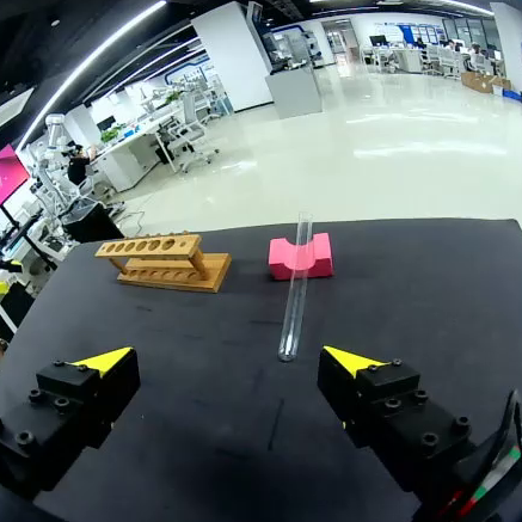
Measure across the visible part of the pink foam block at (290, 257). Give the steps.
Real size ≈ 7.7 cm
Endpoints: (269, 259), (330, 254)
Size in the image = √((330 − 269)² + (259 − 254)²) = 61 px
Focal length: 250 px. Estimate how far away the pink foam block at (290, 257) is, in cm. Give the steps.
Depth = focal length × real size ÷ size in the image = 250 × 7.7 ÷ 61 = 31.6 cm
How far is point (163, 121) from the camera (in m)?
3.132
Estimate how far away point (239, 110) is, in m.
4.621
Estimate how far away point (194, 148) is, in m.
3.124
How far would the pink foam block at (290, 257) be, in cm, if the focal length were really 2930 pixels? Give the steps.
Depth = focal length × real size ÷ size in the image = 2930 × 7.7 ÷ 61 = 369.9 cm
